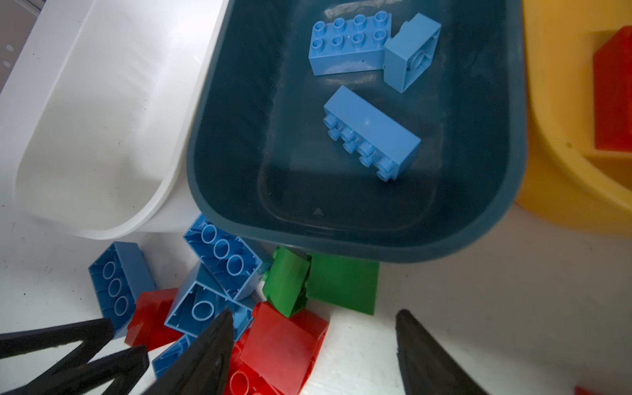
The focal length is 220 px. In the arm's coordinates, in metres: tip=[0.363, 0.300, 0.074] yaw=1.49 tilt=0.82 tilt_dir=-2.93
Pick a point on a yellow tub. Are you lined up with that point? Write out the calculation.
Yellow tub: at (576, 191)
Spot straight below the gripper: (329, 308)
Error right in the image ≈ 0.106 m
Error up in the image ≈ 0.046 m
Image right, in the arm's axes = (cos(yaw), sin(yaw)) = (cos(1.49), sin(1.49)) = (0.081, 0.997)
Image up, in the arm's axes = (-sin(yaw), cos(yaw)) = (-0.997, 0.081)
Move = error right × image right + error up × image up = 0.106 × (0.081, 0.997) + 0.046 × (-0.997, 0.081) = (-0.037, 0.109) m
New position = tip + move = (0.363, 0.300) + (-0.037, 0.109) = (0.326, 0.409) m
Length of the move = √((-0.037)² + 0.109²) = 0.115 m
Lined up (within 0.02 m)? 0.115 ≥ 0.02, so no
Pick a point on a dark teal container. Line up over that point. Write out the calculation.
Dark teal container: at (279, 185)
Spot straight below the gripper: (329, 308)
Error right in the image ≈ -0.044 m
Error up in the image ≈ 0.080 m
Image right, in the arm's axes = (cos(yaw), sin(yaw)) = (cos(1.49), sin(1.49)) = (0.081, 0.997)
Image up, in the arm's axes = (-sin(yaw), cos(yaw)) = (-0.997, 0.081)
Move = error right × image right + error up × image up = -0.044 × (0.081, 0.997) + 0.080 × (-0.997, 0.081) = (-0.083, -0.037) m
New position = tip + move = (0.363, 0.300) + (-0.083, -0.037) = (0.280, 0.263) m
Length of the move = √((-0.083)² + (-0.037)²) = 0.091 m
Lined up to begin with (within 0.02 m)? 0.091 ≥ 0.02, so no
